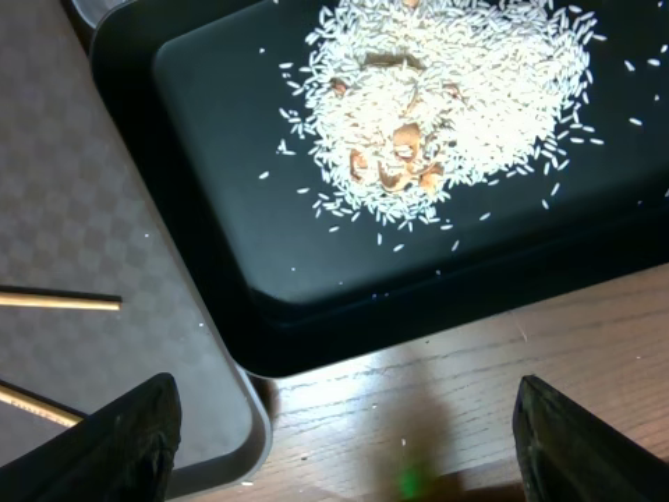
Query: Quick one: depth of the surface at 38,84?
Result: 23.4 cm
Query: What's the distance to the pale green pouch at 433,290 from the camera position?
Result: no pale green pouch in view
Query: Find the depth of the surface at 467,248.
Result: 25.5 cm
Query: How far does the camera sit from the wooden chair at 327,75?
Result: no wooden chair in this image
